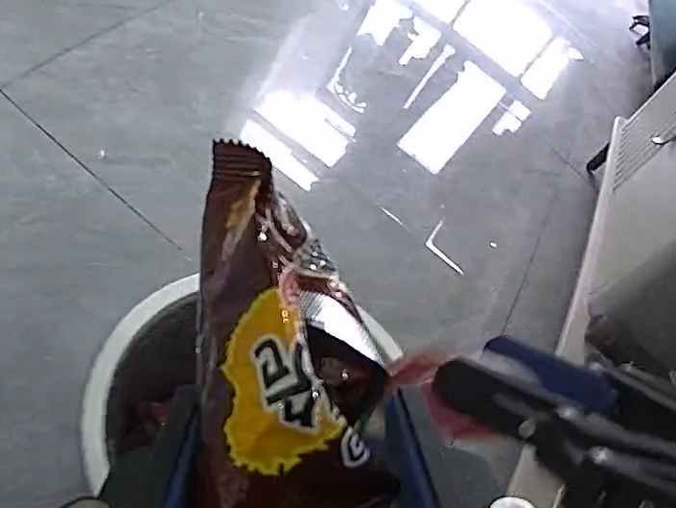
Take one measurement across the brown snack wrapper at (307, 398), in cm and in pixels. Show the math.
Real size: about 3.4 cm
Opposite edges: (201, 394), (378, 401)
Size in pixels = sqrt((378 - 201)^2 + (401 - 394)^2) = 177 px
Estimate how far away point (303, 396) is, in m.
0.101
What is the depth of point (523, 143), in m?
1.218
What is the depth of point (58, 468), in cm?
54.6
